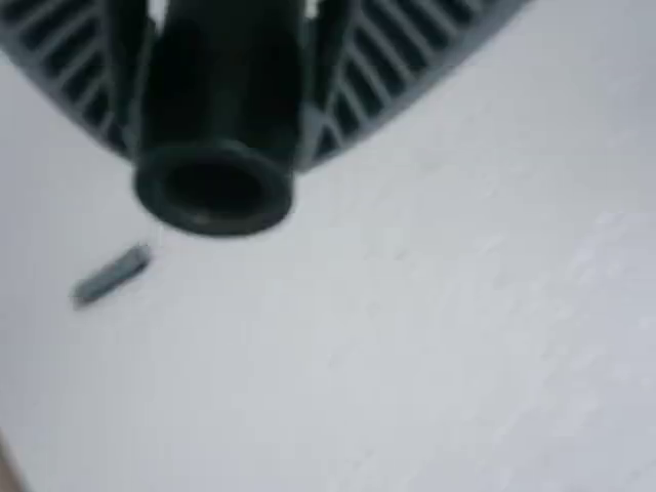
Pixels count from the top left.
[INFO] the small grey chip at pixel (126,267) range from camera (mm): 255
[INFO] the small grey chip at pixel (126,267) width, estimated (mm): 13
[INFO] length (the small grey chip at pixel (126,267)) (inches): 2
